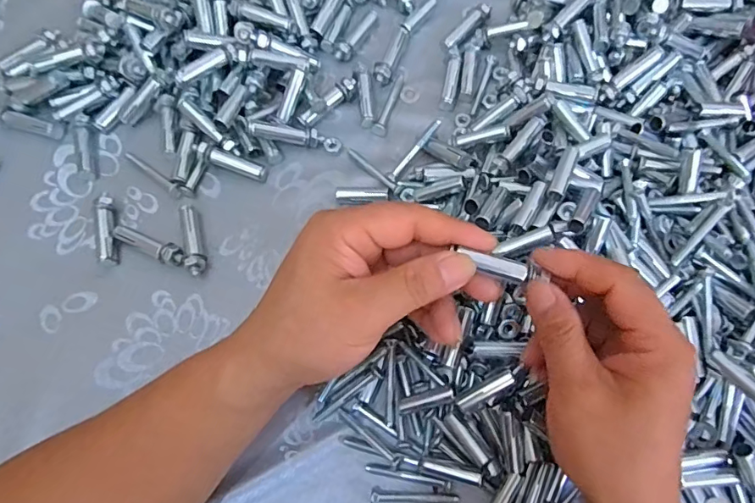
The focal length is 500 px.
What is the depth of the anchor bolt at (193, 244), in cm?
36.1
